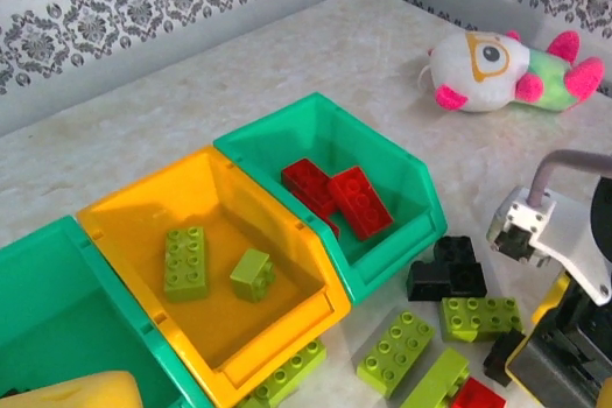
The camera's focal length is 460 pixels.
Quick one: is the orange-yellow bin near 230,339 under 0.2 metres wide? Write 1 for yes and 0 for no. 1
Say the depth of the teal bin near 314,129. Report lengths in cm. 46.8 centimetres
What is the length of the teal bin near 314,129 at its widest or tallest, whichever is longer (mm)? 183 millimetres
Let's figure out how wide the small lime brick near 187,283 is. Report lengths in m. 0.033 metres
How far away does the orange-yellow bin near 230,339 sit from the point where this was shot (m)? 0.361 metres
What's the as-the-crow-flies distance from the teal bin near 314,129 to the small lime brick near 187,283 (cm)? 19.9 centimetres
